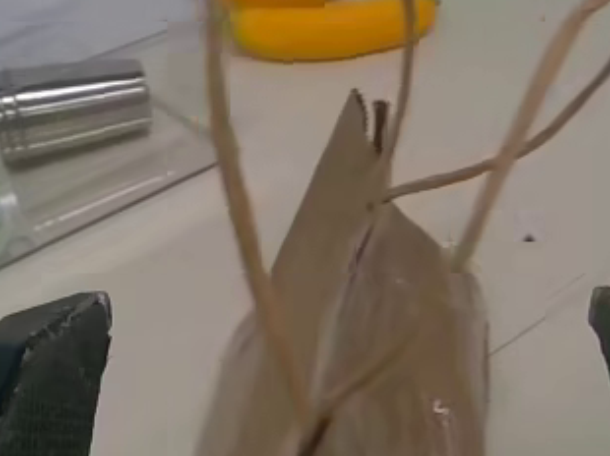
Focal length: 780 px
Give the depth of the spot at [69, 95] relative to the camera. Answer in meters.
0.469 meters, roughly.
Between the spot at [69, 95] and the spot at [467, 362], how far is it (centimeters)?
Straight line: 29.8 centimeters.
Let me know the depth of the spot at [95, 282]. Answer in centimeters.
That's 39.5 centimeters.
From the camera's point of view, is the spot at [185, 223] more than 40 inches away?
No.
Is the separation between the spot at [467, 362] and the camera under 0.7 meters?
Yes.
